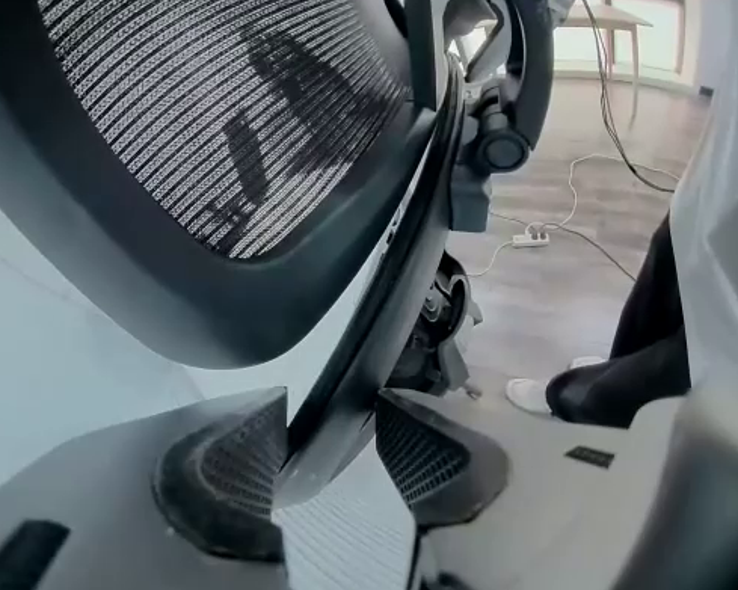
Taking depth into account, point (x=507, y=199) and point (x=525, y=221) are 0.20 m apart.
The Euclidean distance from point (x=445, y=266) to point (x=515, y=196) measures 1.26 m.
Point (x=525, y=221) lies at roughly 1.14 m from the camera.
Depth-wise, of point (x=504, y=254) and point (x=541, y=313), the nearer is point (x=541, y=313).
In the real scene, point (x=541, y=313) and point (x=504, y=218) are separated by 0.58 m, point to point.
In this image, the depth of point (x=507, y=199) is roughly 1.24 m.
The distance between the lens and point (x=515, y=196) is 1.22 m.
